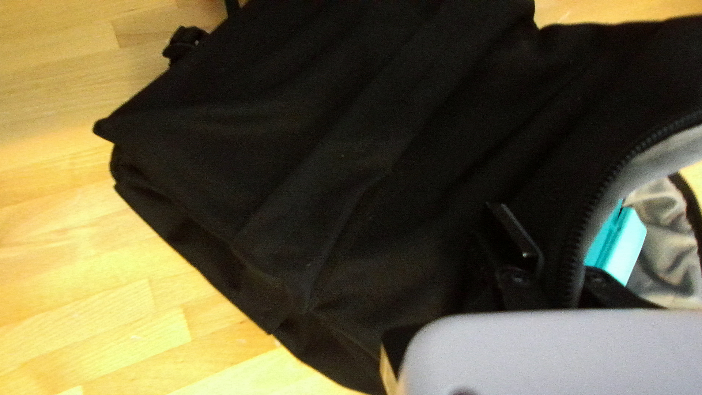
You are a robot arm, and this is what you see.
- How far is the spot at pixel (44, 188) from me, looking through this camera?
[1] 290 millimetres
[2] 136 millimetres
- [1]
- How far is the spot at pixel (224, 329) from where the picture was taken?
[1] 178 millimetres
[2] 291 millimetres
[3] 109 millimetres
[4] 66 millimetres
- [2]
- Is the spot at pixel (461, 273) farther from the camera than the spot at pixel (105, 46)?
[1] No
[2] Yes
- [1]
